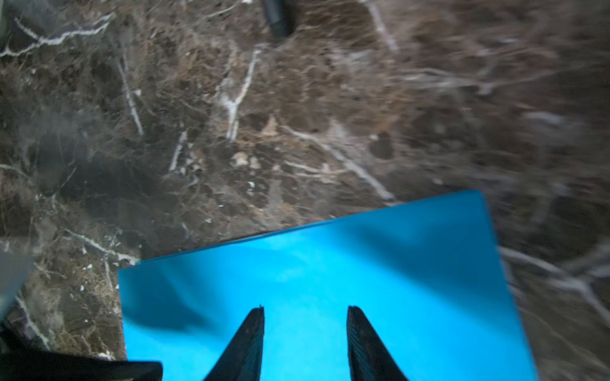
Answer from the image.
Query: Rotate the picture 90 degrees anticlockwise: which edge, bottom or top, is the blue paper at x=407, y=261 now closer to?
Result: top
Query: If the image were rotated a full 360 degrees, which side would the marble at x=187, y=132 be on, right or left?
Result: left
